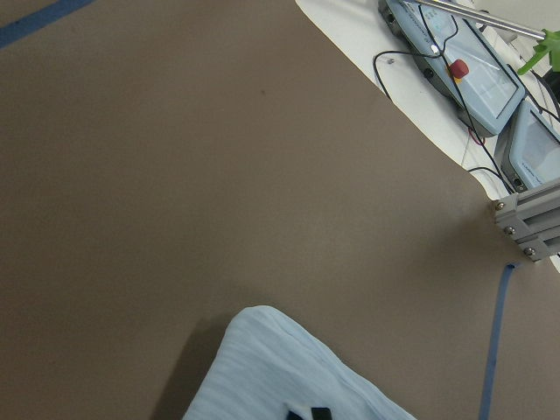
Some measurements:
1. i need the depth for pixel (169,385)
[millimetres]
Roughly 199 mm.
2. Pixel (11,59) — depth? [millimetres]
Pixel (11,59) sits about 219 mm away.
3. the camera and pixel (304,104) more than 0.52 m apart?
no
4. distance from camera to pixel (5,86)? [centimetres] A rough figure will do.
21 cm from the camera.
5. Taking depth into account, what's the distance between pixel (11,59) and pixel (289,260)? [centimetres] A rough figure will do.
19 cm or so.
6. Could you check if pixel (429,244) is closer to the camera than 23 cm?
no
